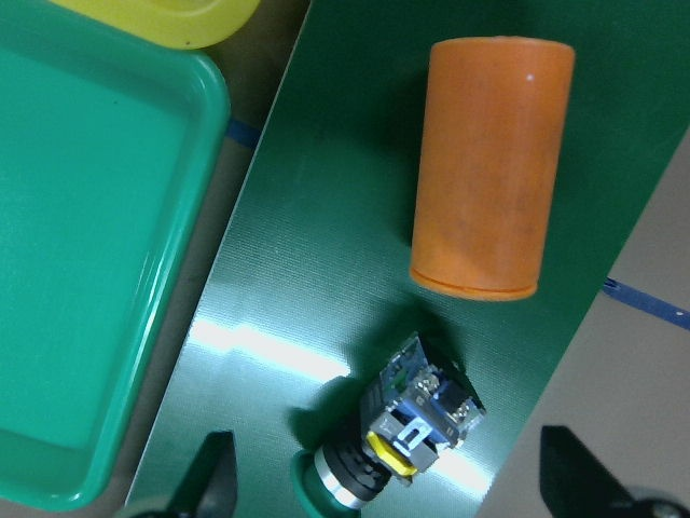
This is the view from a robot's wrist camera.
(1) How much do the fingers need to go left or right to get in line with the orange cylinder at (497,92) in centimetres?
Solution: 3.2 right
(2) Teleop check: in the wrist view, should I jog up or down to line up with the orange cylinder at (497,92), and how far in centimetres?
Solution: 10.7 up
